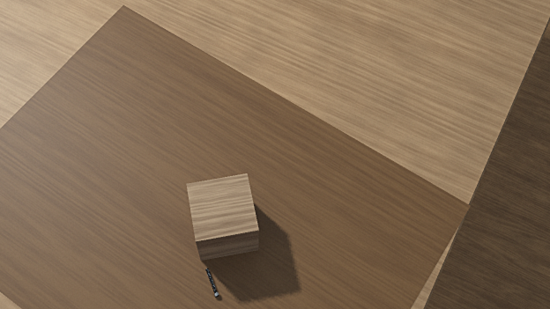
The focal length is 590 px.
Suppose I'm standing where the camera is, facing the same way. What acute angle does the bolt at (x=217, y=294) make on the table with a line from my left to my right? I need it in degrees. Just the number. 67
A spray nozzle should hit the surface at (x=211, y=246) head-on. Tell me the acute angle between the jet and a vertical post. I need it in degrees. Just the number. 90
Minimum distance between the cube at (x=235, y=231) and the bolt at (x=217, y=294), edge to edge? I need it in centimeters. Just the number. 0.9
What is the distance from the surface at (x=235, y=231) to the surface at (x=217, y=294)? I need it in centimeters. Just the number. 6.2
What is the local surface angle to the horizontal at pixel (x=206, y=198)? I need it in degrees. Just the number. 0
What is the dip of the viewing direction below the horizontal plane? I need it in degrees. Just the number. 63
